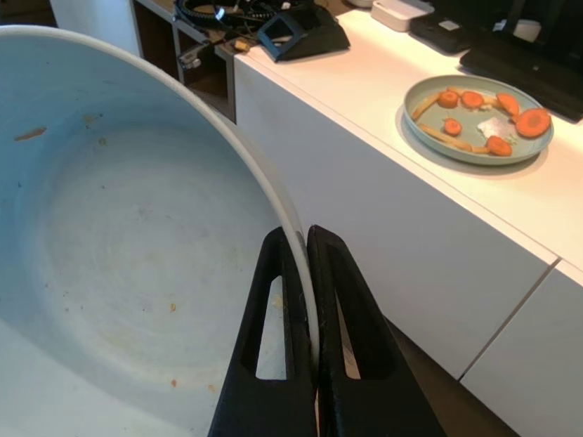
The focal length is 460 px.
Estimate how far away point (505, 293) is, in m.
0.54
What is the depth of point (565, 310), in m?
0.49
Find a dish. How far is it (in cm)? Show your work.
Location: (479, 107)
Edge pixels: (404, 104), (552, 136)
Size in pixels = sqrt((552 - 404)^2 + (136 - 104)^2) = 151 px
Real size ≈ 19.4 cm
Distance from the camera = focal length * real size / size in pixels = 460 * 19.4 / 151 = 59.1 cm
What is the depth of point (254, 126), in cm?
81.3
